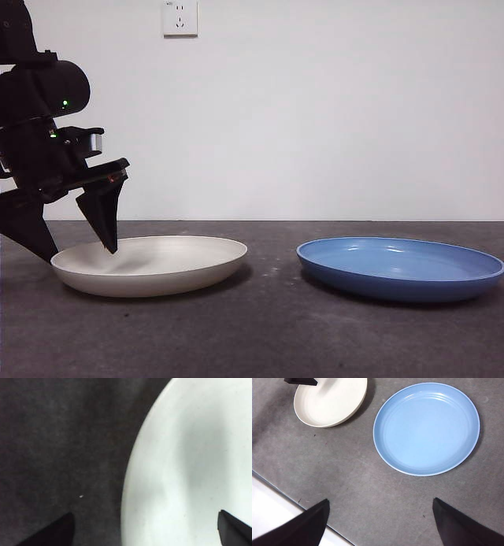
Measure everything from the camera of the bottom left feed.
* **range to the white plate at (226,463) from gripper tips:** 0.061 m
